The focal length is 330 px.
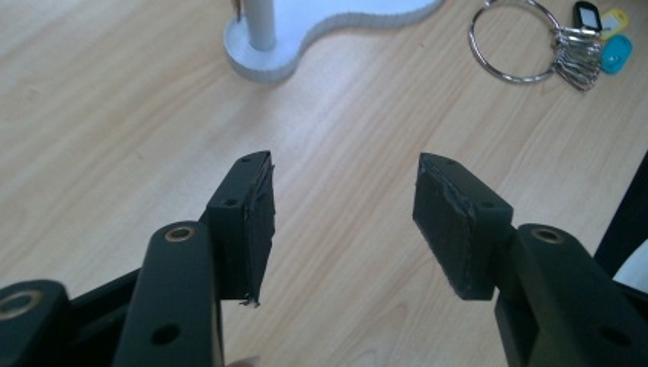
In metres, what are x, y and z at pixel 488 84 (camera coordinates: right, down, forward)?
(0.141, -0.083, 0.280)

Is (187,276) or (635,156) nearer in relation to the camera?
(187,276)

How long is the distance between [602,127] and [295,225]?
27.5 cm

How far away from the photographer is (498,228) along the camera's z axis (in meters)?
0.08

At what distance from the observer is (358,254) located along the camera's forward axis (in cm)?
23.4

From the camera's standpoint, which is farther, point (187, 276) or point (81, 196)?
point (81, 196)

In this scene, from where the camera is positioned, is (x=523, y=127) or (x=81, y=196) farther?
(x=523, y=127)

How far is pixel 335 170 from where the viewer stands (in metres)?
0.25

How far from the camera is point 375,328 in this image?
223 millimetres

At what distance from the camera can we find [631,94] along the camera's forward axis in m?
0.29

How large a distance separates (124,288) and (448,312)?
21.7 cm

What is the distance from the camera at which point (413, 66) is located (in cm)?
27.6

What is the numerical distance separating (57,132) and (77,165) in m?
0.03

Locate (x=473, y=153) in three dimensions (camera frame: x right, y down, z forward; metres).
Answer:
(0.120, -0.023, 0.262)

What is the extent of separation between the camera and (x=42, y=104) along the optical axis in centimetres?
23.5

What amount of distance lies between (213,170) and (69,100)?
117 millimetres

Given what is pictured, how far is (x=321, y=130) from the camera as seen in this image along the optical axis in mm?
254
